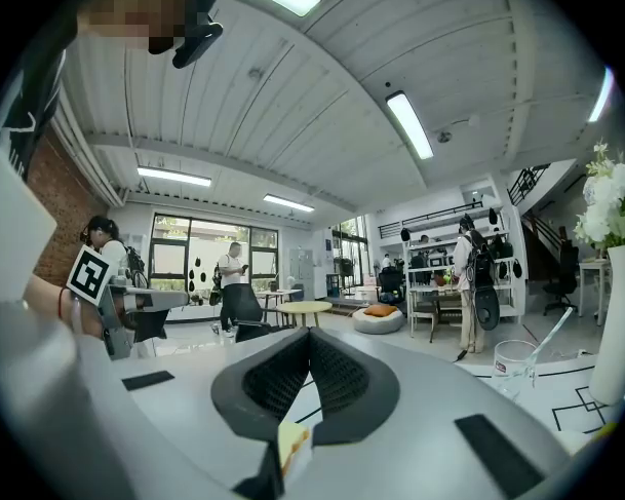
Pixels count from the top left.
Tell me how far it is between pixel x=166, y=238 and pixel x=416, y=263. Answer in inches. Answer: Around 219.5 inches.
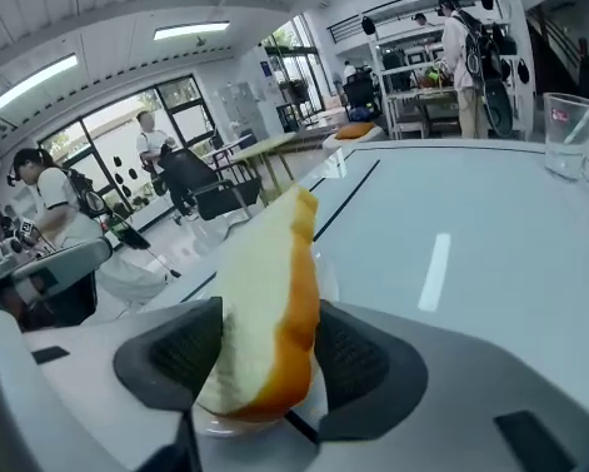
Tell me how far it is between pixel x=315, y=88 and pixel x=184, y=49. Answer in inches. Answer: Around 136.0 inches.
